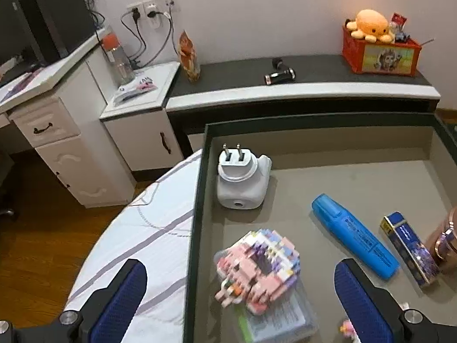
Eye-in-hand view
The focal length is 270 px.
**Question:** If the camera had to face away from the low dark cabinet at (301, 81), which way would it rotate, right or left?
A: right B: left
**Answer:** B: left

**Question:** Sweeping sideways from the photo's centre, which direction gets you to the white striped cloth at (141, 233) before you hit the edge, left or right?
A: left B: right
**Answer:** A: left

